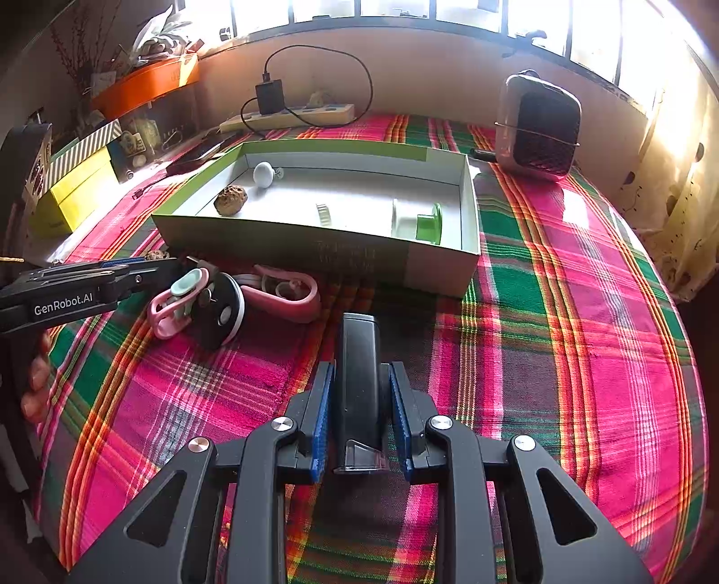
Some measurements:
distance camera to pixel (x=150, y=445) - 10 centimeters
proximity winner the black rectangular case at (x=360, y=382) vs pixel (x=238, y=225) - the black rectangular case at (x=360, y=382)
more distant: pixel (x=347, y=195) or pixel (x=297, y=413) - pixel (x=347, y=195)
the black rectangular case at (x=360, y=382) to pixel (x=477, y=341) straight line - 8 centimeters
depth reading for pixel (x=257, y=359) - 14 centimeters
